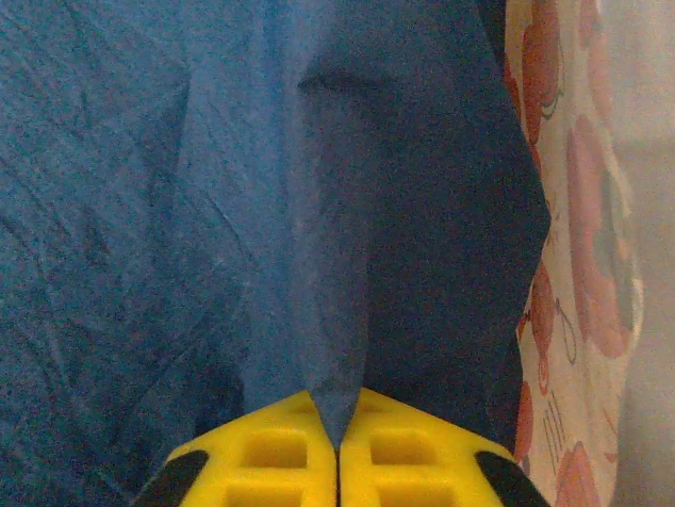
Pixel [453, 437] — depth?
68 mm

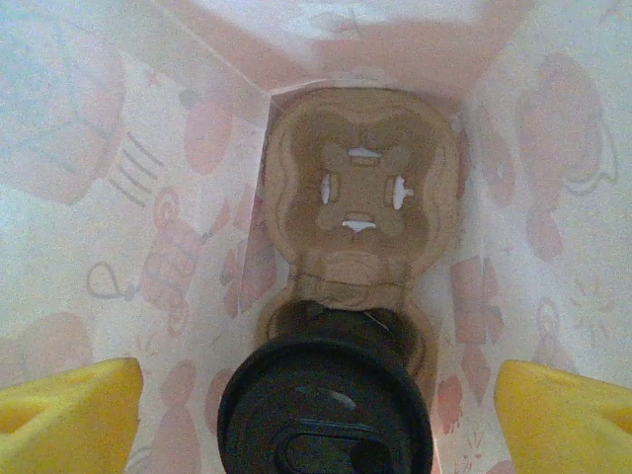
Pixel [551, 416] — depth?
74 mm

